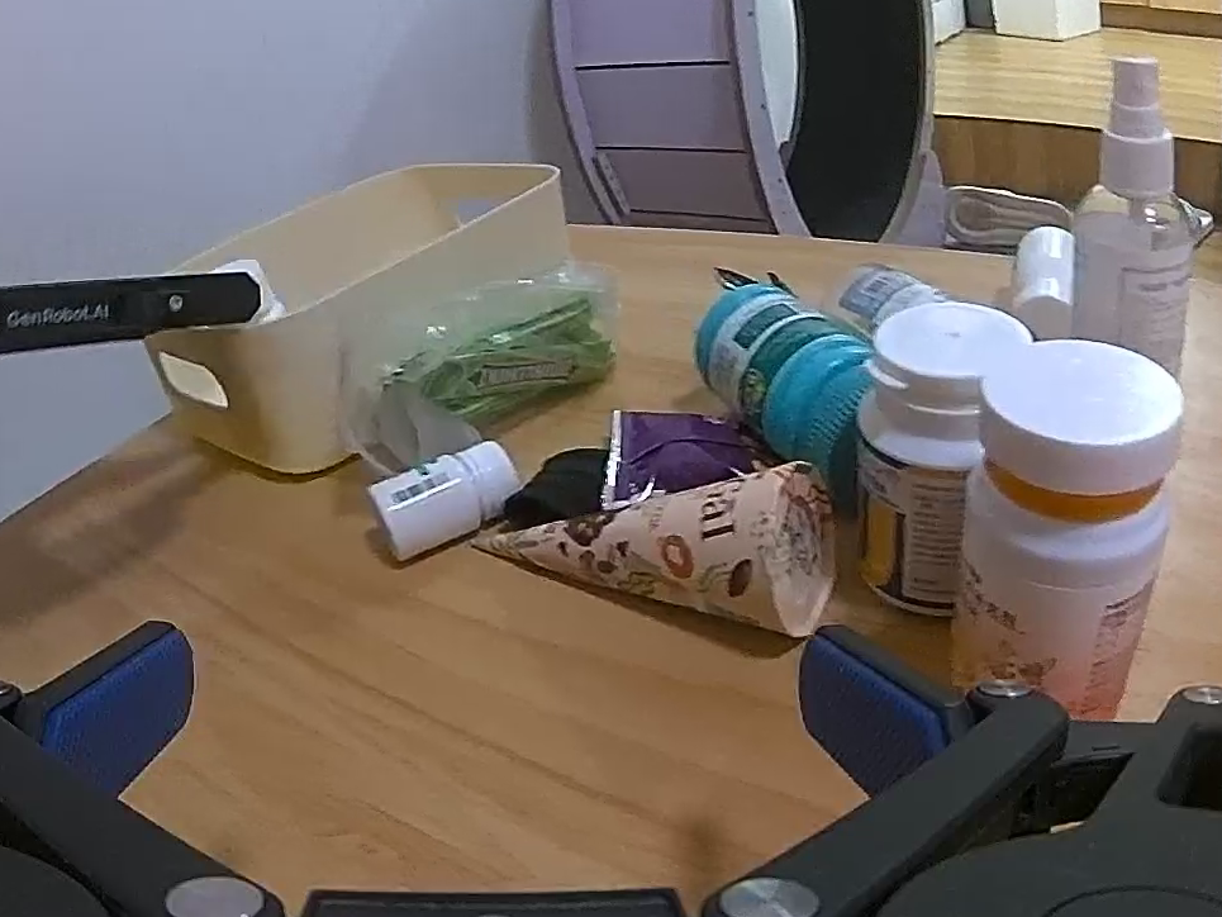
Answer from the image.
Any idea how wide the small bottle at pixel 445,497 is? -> Approximately 27 millimeters
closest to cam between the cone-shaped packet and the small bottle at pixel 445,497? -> The cone-shaped packet
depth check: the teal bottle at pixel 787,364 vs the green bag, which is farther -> The green bag
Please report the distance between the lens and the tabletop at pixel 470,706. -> Approximately 251 millimeters
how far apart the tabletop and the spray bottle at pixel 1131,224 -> Approximately 229 millimeters
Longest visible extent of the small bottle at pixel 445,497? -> Approximately 48 millimeters
